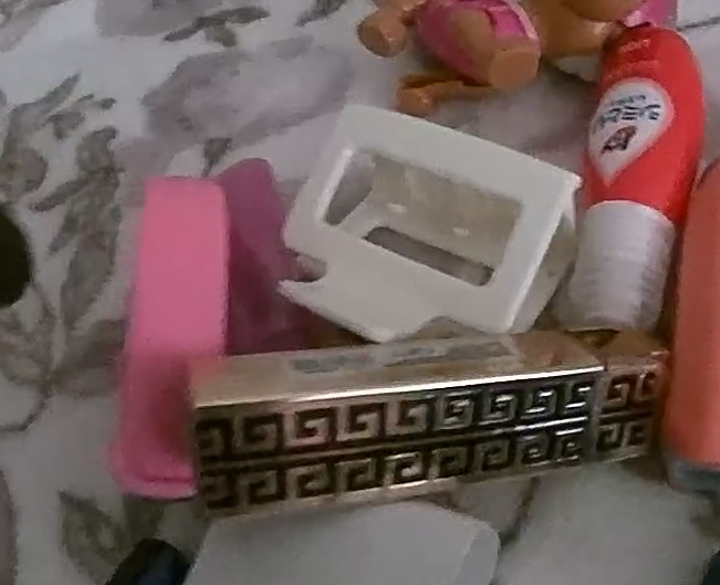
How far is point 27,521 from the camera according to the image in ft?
0.467

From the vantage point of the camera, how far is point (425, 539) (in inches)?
3.78

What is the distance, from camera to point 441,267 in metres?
0.129

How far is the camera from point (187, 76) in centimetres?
20.4

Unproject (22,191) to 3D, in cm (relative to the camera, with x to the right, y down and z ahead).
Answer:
(-10.9, -3.4, 19.8)

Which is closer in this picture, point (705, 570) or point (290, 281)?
point (705, 570)

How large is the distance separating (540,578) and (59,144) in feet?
0.624

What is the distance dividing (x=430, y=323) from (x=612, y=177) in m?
0.049

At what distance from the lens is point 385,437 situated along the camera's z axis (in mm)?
95

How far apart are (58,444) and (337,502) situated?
88mm

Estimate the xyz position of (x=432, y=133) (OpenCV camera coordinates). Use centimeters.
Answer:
(1.4, -3.1, 12.8)

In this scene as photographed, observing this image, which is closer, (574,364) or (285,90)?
(574,364)

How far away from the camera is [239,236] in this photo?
0.484 ft

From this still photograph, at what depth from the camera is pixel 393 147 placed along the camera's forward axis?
0.427ft

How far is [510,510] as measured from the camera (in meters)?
0.120

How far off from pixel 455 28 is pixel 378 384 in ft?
0.327

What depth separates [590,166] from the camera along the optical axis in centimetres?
13.7

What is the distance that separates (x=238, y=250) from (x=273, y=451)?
62mm

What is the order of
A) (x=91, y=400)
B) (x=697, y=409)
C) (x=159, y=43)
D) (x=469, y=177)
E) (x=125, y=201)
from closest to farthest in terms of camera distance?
(x=697, y=409) < (x=469, y=177) < (x=91, y=400) < (x=125, y=201) < (x=159, y=43)

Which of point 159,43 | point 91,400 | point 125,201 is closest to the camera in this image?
point 91,400

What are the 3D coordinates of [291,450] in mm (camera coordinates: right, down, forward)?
(-10, 21, 91)

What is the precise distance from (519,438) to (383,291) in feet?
0.122

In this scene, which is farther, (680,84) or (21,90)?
(21,90)
